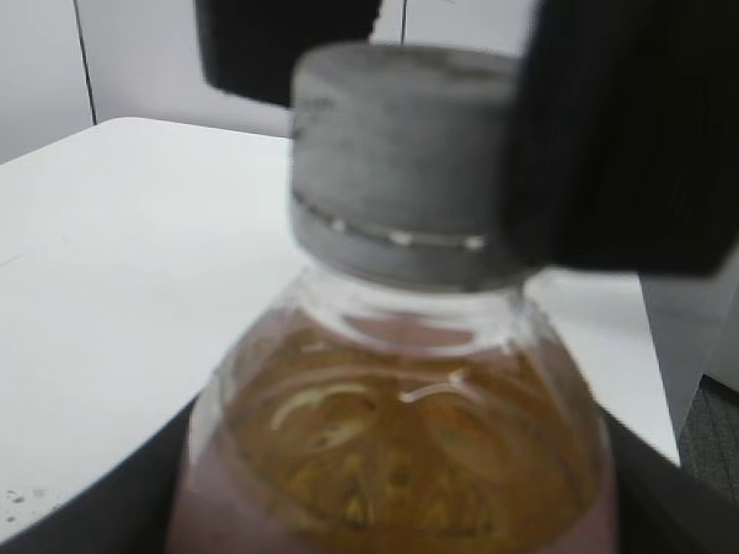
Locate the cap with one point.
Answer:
(395, 162)

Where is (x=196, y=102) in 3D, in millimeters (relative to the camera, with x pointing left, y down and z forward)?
(204, -206, 711)

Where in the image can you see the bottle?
(401, 445)

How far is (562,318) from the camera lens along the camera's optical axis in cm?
40.0

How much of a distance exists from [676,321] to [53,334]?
0.601 metres

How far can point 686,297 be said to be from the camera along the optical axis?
0.646 m

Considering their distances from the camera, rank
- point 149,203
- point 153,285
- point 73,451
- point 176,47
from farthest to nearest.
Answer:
point 176,47
point 149,203
point 153,285
point 73,451

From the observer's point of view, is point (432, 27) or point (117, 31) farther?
point (117, 31)

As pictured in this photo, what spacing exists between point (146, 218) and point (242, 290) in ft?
0.472

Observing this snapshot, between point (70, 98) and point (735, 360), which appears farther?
point (735, 360)

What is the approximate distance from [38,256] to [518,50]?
44.9cm

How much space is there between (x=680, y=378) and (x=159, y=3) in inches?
28.40

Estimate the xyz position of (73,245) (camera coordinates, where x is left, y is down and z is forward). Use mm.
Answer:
(223, -24, 461)

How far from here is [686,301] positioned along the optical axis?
0.648 m

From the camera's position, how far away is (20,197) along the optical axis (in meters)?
0.528

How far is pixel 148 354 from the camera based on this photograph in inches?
13.94

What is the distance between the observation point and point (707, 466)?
3.556 feet

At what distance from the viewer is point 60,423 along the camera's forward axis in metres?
0.308

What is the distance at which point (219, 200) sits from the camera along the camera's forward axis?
0.537 metres
